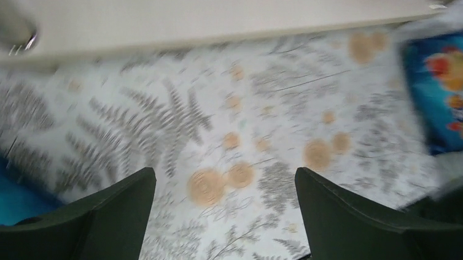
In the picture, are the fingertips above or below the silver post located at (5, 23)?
In the picture, the fingertips are below the silver post located at (5, 23).
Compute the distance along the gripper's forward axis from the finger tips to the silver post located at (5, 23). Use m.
It's 0.066m.
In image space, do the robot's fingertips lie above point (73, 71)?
No.
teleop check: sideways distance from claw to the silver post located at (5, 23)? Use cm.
From here, 12.8cm to the left.
